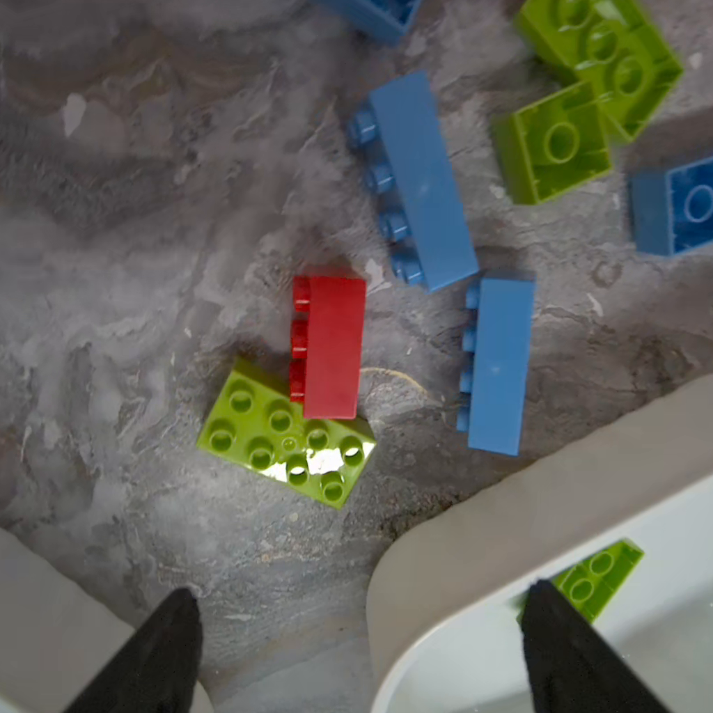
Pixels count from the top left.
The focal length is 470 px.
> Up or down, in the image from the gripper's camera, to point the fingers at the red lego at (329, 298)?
Up
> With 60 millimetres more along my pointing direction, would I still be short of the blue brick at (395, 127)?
Yes
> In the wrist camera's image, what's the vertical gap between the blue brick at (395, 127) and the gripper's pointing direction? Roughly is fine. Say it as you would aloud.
Up seventy-nine millimetres
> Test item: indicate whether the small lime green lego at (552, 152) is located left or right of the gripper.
Right
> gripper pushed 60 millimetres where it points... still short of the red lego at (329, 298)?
Yes
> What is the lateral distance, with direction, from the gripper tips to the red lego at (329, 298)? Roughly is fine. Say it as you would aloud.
Left eight millimetres
